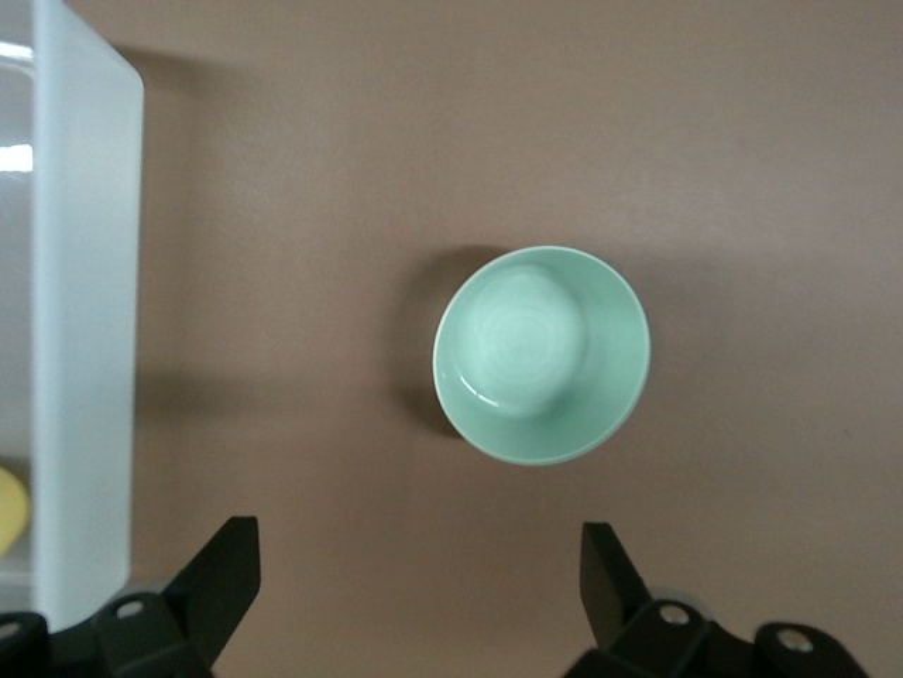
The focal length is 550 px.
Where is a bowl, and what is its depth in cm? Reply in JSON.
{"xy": [541, 349], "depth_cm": 33.4}
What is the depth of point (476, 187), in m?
0.31
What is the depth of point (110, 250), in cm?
25.6
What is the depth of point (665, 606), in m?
0.11
